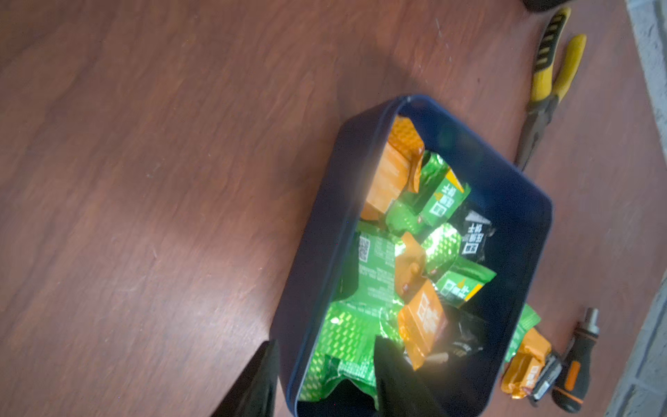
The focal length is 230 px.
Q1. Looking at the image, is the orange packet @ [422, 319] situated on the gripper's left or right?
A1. right

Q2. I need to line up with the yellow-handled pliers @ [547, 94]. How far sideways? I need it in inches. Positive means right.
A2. 8.9

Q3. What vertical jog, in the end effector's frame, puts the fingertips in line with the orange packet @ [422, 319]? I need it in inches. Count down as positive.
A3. 2.1

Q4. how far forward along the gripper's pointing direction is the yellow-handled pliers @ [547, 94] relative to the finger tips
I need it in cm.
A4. 20.6

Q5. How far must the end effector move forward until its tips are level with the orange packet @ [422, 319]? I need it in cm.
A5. 5.7

